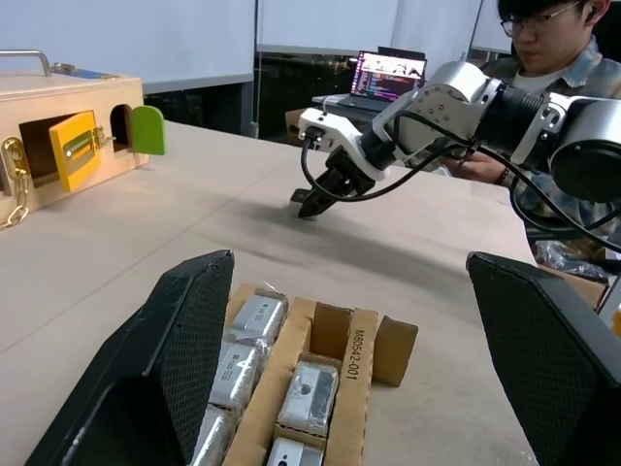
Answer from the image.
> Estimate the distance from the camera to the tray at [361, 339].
24.0cm
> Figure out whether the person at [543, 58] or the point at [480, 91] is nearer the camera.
The point at [480, 91]
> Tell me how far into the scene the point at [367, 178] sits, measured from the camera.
42.1cm
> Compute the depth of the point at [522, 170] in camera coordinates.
35.7cm
